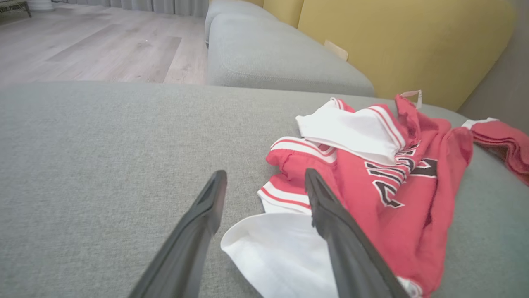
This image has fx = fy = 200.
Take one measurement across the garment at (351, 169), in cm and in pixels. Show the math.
True size ~ 16.9 cm
Opposite edges: (286, 137), (451, 218)
Apparent size = sqrt((451 - 286)**2 + (218 - 137)**2) = 184 px
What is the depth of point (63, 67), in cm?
112.3
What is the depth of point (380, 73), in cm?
74.1
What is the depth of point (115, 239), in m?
0.14
